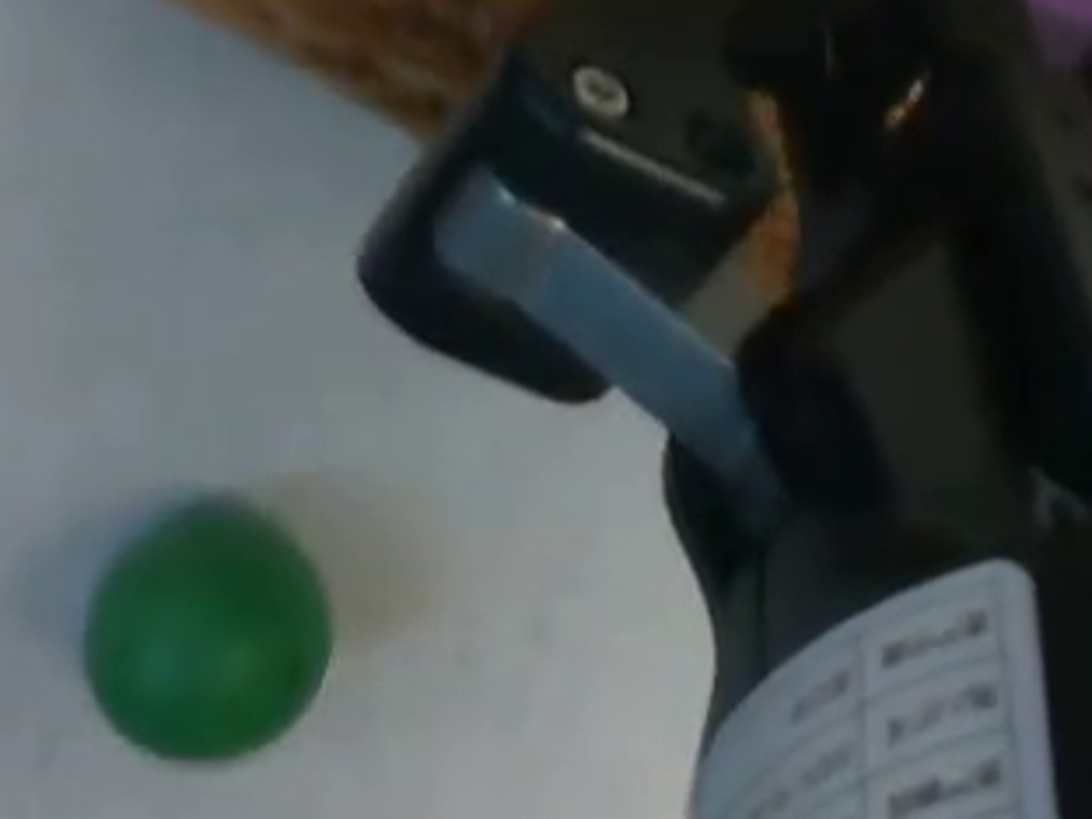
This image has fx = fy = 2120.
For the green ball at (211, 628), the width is 4.5 cm.
